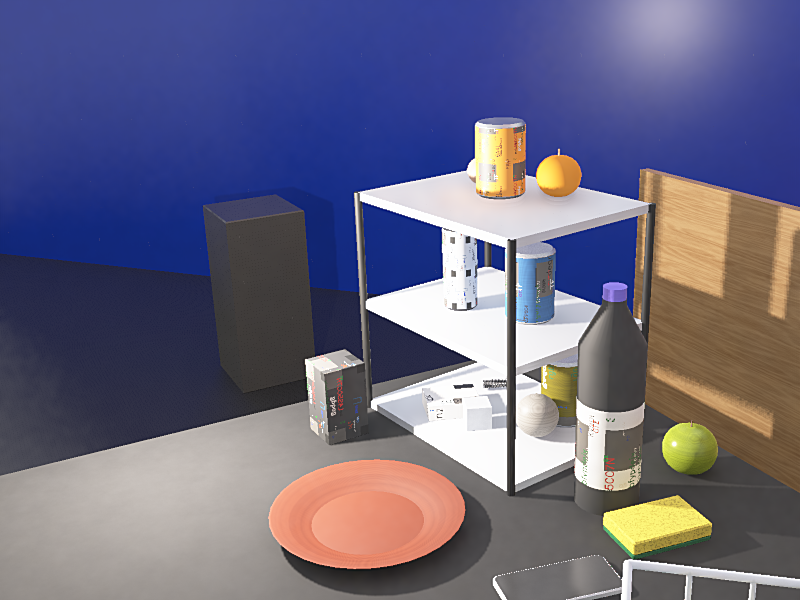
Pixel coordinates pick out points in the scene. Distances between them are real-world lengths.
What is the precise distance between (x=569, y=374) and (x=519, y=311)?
13.3 cm

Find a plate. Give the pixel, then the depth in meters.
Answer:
[366,514], 1.277 meters

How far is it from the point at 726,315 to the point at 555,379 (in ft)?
1.42

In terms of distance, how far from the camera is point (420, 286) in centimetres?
158.2

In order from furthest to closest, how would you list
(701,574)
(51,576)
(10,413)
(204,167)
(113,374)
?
1. (204,167)
2. (113,374)
3. (10,413)
4. (51,576)
5. (701,574)

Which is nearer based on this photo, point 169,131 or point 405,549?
point 405,549

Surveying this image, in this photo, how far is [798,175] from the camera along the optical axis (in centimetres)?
333.2

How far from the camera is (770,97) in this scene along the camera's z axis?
3.28 metres

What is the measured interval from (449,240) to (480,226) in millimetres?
174

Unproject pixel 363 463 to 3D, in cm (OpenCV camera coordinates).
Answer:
(-5.3, 23.9, 137.2)

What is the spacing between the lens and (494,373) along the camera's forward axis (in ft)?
5.48

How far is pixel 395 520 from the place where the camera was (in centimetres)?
126.1

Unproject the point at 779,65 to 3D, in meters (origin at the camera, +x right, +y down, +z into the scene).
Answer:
(1.308, -0.808, 3.239)

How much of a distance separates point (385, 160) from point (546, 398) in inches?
103.94

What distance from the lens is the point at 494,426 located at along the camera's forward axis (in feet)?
4.87

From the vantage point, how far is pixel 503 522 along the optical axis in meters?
1.25

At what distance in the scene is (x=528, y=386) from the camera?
161.5 cm

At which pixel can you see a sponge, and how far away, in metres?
[656, 527], 1.187 metres

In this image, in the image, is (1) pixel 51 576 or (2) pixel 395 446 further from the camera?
(2) pixel 395 446
